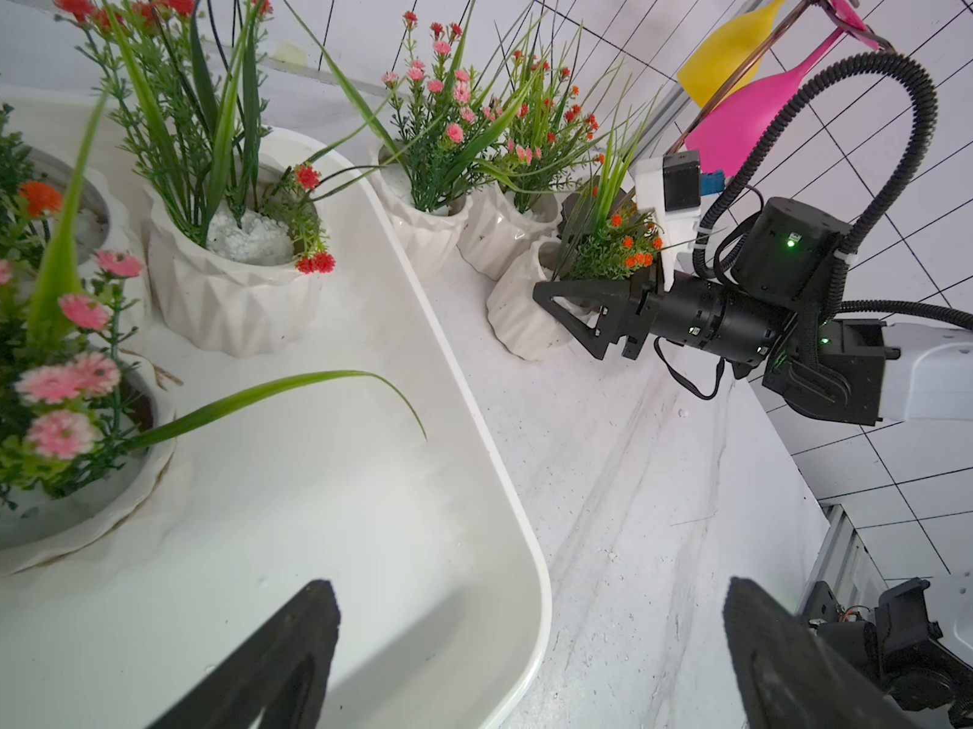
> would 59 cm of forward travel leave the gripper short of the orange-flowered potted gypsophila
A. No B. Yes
A
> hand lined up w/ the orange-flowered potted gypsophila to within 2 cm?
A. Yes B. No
B
